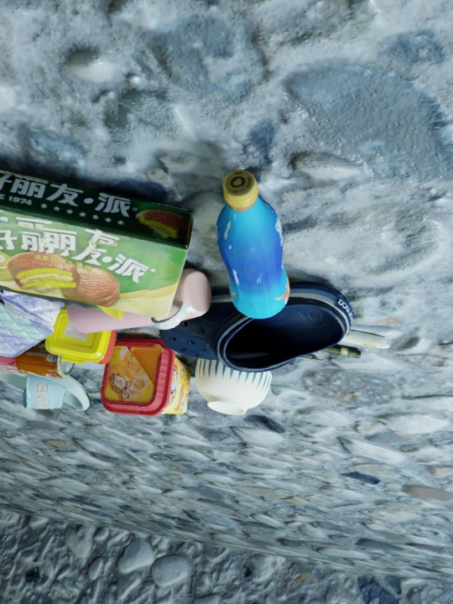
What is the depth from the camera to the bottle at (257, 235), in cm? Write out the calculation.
Edges: (241, 170), (260, 318)
True size across the line of sight ≈ 15.0 cm
Size in the image = √((260 − 241)² + (318 − 170)²) = 149 px
Focal length ≈ 770 px
Depth = focal length × true size ÷ size in the image = 770 × 15.0 ÷ 149 = 77.5 cm
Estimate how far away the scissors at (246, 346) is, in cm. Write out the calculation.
Edges: (160, 332), (330, 345)
True size across the line of sight ≈ 23.8 cm
Size in the image = √((330 − 160)² + (345 − 332)²) = 170 px
Depth = focal length × true size ÷ size in the image = 770 × 23.8 ÷ 170 = 107.8 cm
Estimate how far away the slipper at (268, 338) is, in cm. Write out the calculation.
Edges: (159, 335), (353, 315)
True size across the line of sight ≈ 23.5 cm
Size in the image = √((353 − 159)² + (335 − 315)²) = 195 px
Depth = focal length × true size ÷ size in the image = 770 × 23.5 ÷ 195 = 92.8 cm
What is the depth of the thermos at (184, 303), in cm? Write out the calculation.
Edges: (74, 327), (210, 285)
True size across the line of sight ≈ 17.7 cm
Size in the image = √((210 − 74)² + (327 − 285)²) = 142 px
Depth = focal length × true size ÷ size in the image = 770 × 17.7 ÷ 142 = 96.0 cm
